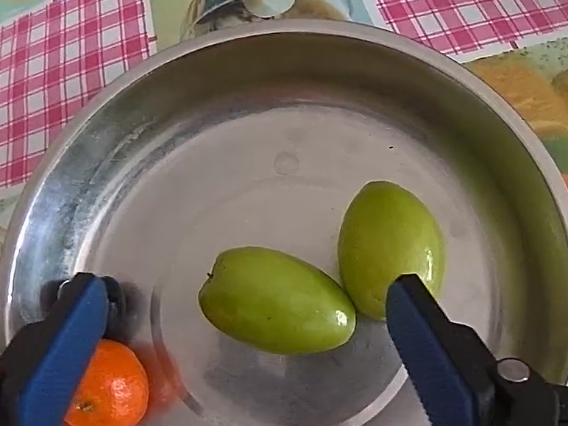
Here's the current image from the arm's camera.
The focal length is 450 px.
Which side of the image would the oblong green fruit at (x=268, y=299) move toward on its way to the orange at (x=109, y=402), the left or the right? Left.
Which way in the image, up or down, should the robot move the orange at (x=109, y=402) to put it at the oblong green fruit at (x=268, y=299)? Up.
